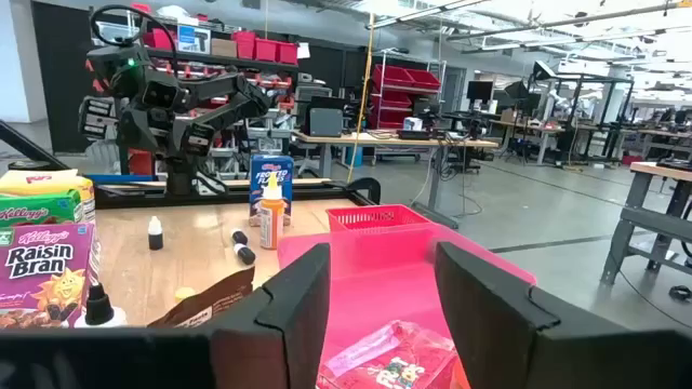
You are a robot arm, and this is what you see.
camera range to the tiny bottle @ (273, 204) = 0.526 metres.
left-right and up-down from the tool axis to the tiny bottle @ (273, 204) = Left by 0.124 metres / down by 0.141 metres.
